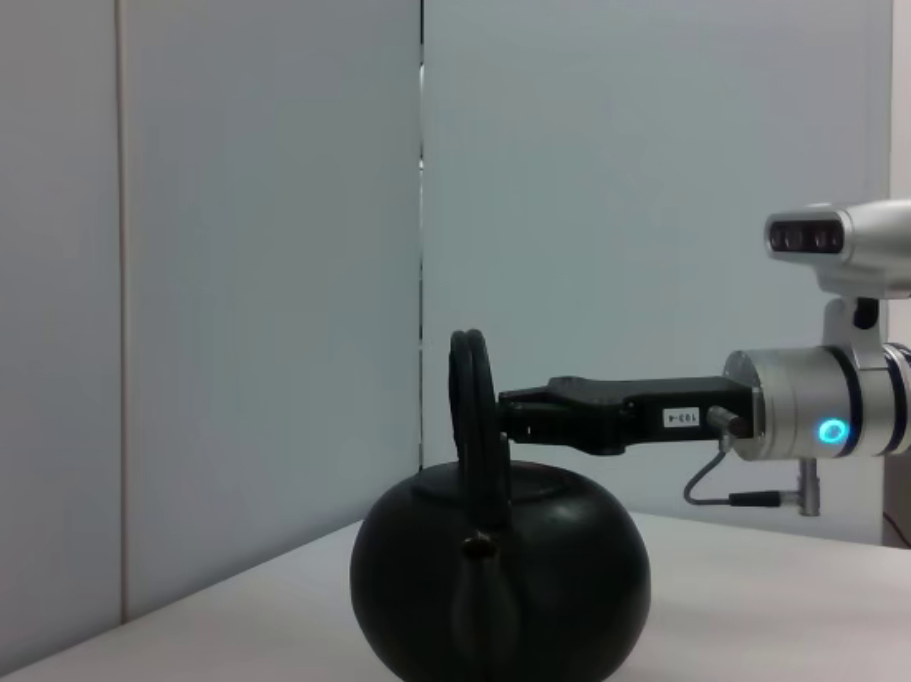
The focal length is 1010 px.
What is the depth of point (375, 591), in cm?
48.0
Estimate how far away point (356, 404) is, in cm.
87.6
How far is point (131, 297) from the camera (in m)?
0.637
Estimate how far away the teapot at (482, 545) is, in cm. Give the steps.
Actual span ≈ 12.8 cm
Edges: (368, 639), (572, 472)
Span in pixels = √((572 - 368)² + (639 - 472)²) = 264 px
Depth = focal length · actual span / span in pixels = 1010 · 12.8 / 264 = 49.0 cm
